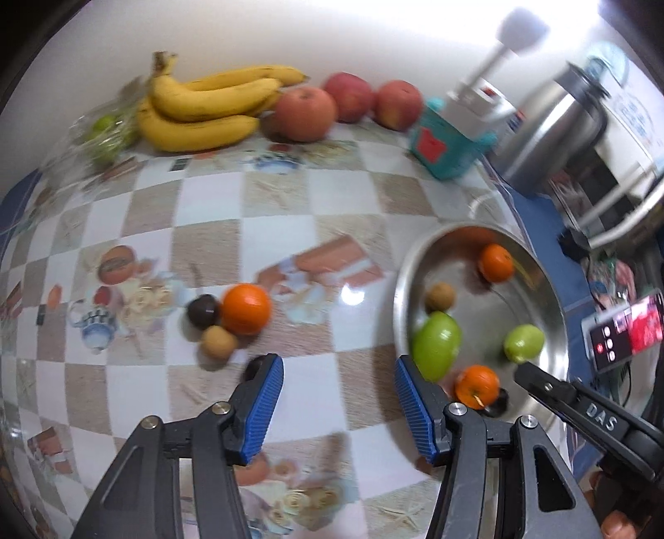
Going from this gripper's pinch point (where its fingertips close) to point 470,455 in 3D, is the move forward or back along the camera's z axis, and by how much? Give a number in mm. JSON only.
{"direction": "back", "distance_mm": 78}

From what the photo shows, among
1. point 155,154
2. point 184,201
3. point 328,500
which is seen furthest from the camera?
point 155,154

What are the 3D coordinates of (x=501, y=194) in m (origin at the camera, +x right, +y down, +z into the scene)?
(0.254, -0.150, 0.311)

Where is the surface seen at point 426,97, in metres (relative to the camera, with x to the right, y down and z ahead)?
(0.158, -0.341, 0.329)

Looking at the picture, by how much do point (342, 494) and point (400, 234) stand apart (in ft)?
0.77

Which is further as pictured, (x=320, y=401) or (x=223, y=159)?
(x=223, y=159)

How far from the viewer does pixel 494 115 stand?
180mm

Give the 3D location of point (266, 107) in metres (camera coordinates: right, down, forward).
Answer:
(-0.087, -0.232, 0.249)

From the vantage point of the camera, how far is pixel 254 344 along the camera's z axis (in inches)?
7.09

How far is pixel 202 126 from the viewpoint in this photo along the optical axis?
211 millimetres

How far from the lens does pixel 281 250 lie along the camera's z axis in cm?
20.9

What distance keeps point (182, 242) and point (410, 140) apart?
0.30 metres

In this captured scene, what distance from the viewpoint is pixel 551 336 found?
0.715 ft

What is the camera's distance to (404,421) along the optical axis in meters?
0.18

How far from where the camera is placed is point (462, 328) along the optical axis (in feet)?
0.71

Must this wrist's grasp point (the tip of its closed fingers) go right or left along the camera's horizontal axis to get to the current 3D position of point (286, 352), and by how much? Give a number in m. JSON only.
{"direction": "left", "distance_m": 0.036}

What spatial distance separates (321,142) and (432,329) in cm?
24.5

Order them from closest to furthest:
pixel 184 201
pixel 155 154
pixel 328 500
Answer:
pixel 328 500, pixel 184 201, pixel 155 154

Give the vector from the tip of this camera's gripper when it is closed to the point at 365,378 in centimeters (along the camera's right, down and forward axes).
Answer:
(2.3, 3.1, 5.6)

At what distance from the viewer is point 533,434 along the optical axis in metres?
0.06

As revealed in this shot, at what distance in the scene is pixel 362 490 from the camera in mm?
152

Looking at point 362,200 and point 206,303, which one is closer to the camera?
point 206,303

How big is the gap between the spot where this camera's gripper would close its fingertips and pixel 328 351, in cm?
5.9

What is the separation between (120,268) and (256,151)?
0.19 metres

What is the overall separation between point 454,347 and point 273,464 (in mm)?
159

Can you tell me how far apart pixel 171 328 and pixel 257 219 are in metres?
0.12

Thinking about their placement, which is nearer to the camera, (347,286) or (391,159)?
(347,286)
